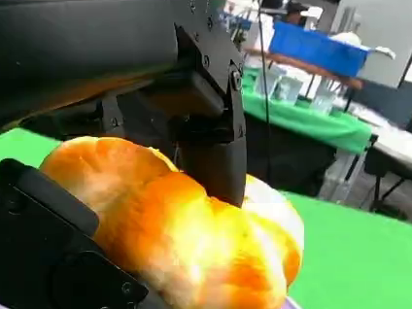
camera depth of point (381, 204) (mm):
2977
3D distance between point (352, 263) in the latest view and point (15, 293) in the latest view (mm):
388
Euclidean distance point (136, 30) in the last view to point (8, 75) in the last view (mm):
29
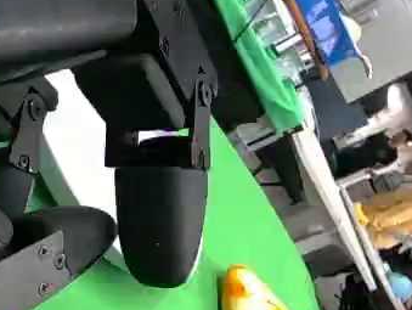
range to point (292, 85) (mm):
1185
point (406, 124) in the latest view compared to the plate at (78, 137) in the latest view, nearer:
plate at (78, 137) in the latest view
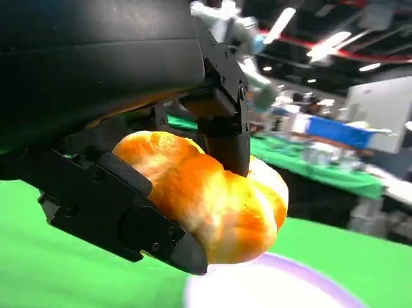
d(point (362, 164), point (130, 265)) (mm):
1034
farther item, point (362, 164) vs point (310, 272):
point (362, 164)
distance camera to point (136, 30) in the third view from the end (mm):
80
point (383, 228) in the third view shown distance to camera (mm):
2721
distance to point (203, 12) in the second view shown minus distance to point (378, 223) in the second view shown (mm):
-1857
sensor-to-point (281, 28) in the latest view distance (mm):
5167
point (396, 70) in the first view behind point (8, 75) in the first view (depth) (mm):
1103
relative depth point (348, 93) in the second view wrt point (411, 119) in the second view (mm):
-3925
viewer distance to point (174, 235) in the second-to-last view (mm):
134
